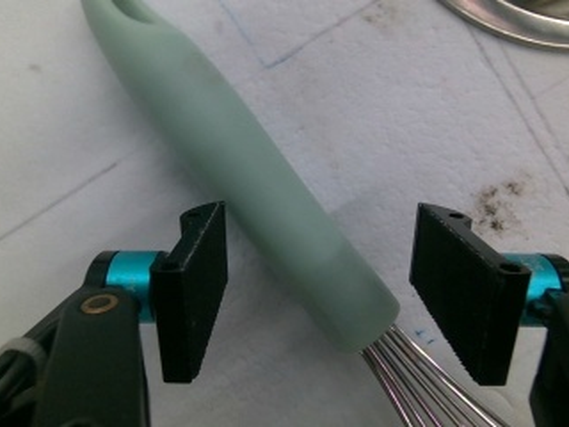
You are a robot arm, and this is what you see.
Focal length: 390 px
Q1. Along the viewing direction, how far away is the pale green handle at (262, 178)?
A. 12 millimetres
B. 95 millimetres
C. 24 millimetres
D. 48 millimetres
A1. B

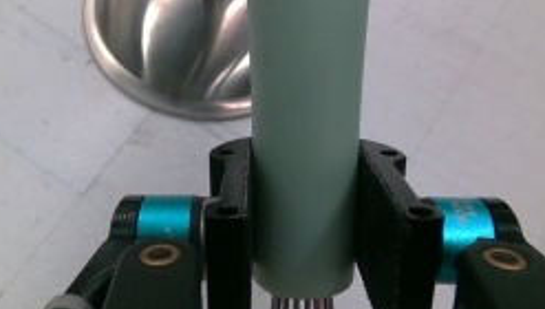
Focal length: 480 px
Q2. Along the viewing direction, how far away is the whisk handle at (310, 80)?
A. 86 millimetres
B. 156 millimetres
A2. A

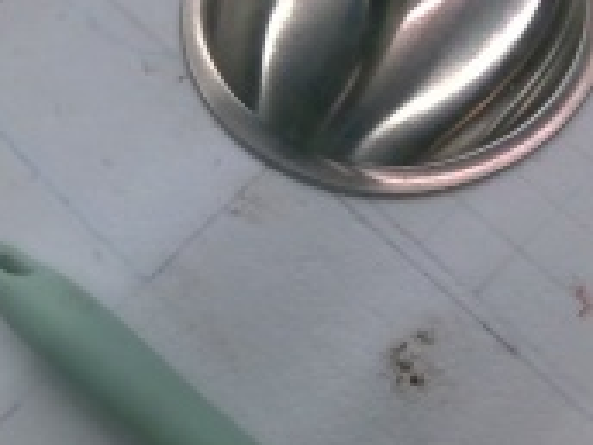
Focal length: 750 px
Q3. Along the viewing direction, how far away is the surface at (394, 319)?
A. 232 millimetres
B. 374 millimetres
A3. A

